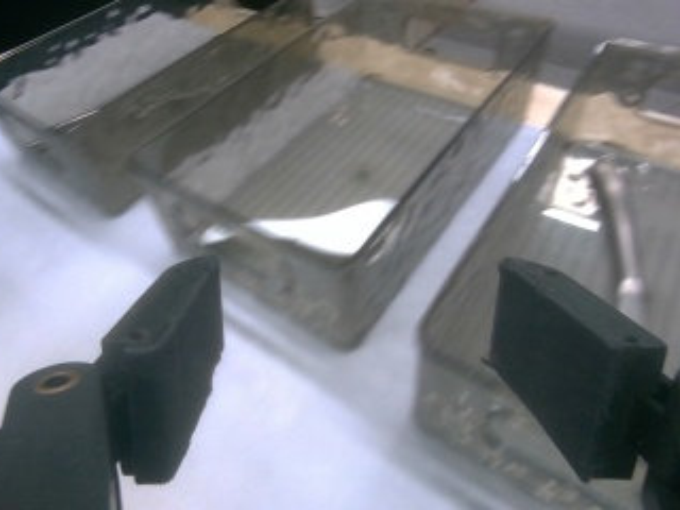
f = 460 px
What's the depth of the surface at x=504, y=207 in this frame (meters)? It's about 0.224 m away.
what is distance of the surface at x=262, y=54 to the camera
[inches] 15.1 in or so.
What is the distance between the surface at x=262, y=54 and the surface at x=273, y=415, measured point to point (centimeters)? Best guess: 29.2 cm.
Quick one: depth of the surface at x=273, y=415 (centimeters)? Depth: 23.4 cm.
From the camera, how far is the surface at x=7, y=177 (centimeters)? The surface at x=7, y=177 sits about 37.4 cm away.
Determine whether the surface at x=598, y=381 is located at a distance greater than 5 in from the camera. No.
